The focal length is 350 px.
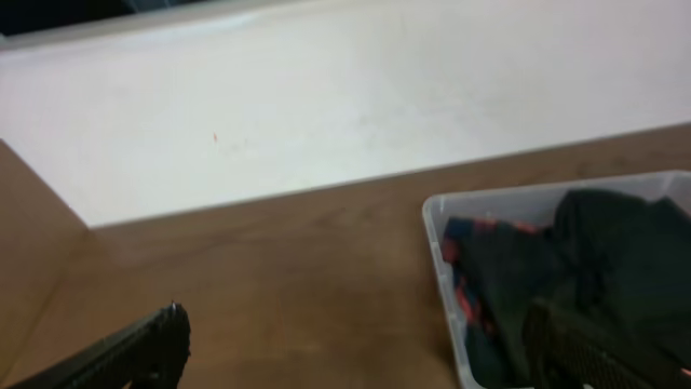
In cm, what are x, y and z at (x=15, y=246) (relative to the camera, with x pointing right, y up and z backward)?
(-59.0, -9.1, -61.6)

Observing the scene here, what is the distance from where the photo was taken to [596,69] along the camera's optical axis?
664mm

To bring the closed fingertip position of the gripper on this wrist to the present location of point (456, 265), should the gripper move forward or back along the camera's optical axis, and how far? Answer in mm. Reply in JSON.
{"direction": "forward", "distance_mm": 374}

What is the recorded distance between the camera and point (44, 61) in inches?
21.64

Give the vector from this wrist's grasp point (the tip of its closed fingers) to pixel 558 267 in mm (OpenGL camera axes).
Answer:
(250, -51, -315)

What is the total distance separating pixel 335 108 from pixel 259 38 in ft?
0.58

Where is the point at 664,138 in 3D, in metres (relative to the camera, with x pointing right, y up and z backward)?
(0.679, 0.121, -0.744)

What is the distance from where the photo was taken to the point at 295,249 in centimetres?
65.9

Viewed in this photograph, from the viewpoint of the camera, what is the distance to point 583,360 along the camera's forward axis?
0.213ft

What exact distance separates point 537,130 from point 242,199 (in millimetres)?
653

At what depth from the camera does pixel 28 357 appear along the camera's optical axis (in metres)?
0.56

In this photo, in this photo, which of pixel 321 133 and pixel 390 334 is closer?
pixel 390 334

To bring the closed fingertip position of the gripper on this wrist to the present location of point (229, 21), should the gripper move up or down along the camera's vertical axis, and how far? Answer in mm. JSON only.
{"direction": "up", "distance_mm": 305}

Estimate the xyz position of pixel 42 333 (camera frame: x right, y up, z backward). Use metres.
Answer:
(-0.523, -0.236, -0.594)

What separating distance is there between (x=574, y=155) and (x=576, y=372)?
2.678 feet

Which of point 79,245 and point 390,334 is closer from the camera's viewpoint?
point 390,334

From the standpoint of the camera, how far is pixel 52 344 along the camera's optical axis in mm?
576

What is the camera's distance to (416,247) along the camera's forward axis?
2.053 feet

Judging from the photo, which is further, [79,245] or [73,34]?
[79,245]

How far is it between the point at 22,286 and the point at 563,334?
2.739ft

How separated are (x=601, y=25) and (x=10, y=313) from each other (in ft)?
3.72

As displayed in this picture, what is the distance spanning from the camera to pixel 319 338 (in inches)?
20.84

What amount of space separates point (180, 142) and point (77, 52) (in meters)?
0.20

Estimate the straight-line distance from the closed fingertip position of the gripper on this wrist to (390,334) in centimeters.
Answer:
46.3

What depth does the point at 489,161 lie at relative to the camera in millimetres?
763
